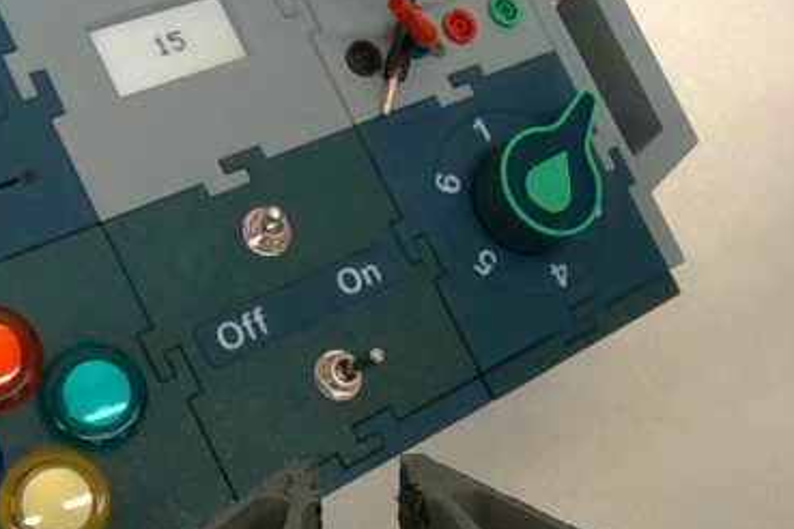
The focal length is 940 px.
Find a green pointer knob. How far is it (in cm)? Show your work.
Pixel: (539, 192)
Opposite edges: (485, 226), (592, 155)
Apparent span = √((592 - 485)² + (226 - 155)²) = 128 px
Actual span ≈ 4.9 cm
Depth = focal length × actual span / apparent span = 940 × 4.9 / 128 = 36.0 cm
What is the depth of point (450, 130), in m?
0.35
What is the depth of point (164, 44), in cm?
31.8
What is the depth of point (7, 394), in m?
0.27
